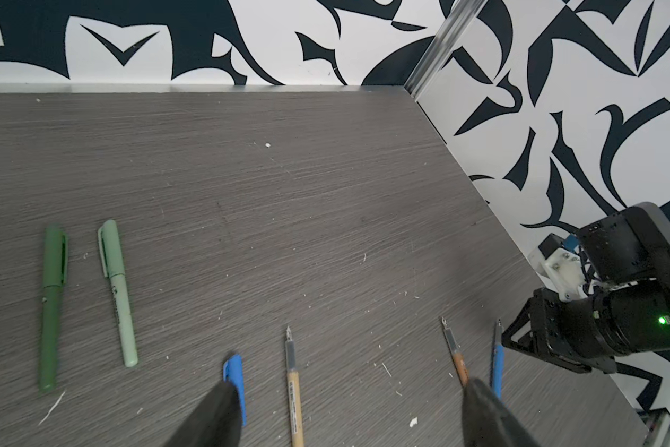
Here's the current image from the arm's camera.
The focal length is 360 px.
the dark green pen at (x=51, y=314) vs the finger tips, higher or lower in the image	higher
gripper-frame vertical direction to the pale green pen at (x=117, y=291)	down
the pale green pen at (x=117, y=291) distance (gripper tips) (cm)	32
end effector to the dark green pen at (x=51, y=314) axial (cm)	17
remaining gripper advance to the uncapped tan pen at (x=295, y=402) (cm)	17
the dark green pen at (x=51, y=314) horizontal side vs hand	left
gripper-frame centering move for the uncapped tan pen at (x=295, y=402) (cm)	left 5, down 24
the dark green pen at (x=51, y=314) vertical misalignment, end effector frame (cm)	down 13
